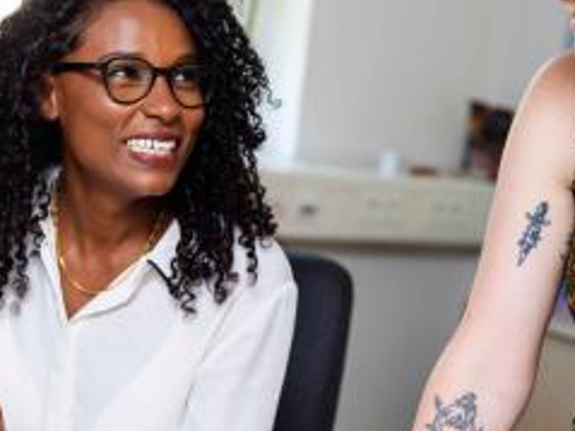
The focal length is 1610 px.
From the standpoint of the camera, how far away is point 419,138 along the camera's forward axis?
3.96 metres

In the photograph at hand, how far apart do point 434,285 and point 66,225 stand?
2253mm

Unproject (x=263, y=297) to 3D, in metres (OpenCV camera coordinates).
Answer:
(-0.03, 0.09, 1.82)

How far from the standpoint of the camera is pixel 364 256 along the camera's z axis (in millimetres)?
3847

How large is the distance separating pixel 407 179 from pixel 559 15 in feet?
1.82

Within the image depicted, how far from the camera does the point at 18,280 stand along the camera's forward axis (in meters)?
1.80

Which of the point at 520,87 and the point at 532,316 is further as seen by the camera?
the point at 520,87

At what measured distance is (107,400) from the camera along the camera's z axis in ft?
5.85

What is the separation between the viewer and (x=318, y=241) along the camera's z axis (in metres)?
3.69

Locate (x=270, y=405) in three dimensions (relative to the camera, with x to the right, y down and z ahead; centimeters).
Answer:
(-2, 21, 177)

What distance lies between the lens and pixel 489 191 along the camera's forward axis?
153 inches

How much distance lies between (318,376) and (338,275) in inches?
5.0

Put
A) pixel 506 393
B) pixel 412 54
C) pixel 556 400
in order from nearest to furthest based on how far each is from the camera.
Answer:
pixel 506 393
pixel 556 400
pixel 412 54

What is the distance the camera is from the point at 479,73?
4076 millimetres

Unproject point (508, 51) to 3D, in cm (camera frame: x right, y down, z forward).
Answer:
(56, -41, 402)

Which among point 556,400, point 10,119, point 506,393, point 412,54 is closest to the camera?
point 506,393

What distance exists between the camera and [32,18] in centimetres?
187

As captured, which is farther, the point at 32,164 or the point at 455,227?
the point at 455,227

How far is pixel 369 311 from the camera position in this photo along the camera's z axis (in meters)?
3.89

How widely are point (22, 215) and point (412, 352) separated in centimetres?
228

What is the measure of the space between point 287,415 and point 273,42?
200cm

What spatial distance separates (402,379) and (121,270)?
2.24 meters

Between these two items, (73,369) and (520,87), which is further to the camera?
(520,87)
